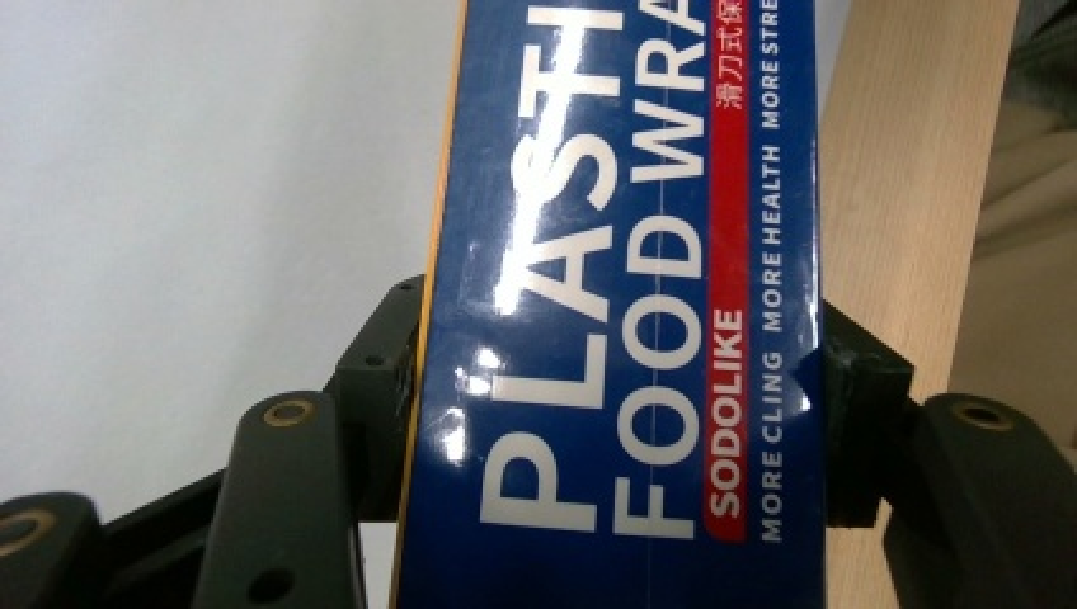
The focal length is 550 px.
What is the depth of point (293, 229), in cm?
16.2
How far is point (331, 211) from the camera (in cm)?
16.4
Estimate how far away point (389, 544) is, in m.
0.148
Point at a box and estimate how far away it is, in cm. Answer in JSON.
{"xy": [615, 463], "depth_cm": 6.6}
